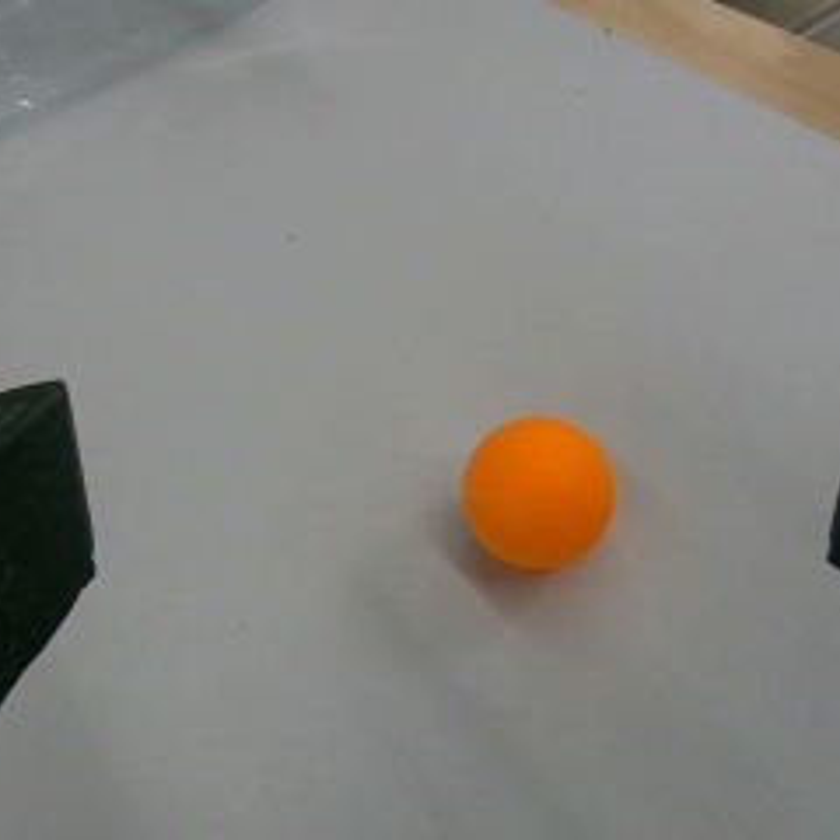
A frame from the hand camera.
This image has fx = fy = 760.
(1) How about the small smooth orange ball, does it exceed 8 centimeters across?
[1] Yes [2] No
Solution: [2] No
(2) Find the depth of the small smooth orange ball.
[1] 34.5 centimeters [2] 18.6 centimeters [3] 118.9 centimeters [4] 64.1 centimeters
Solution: [2] 18.6 centimeters
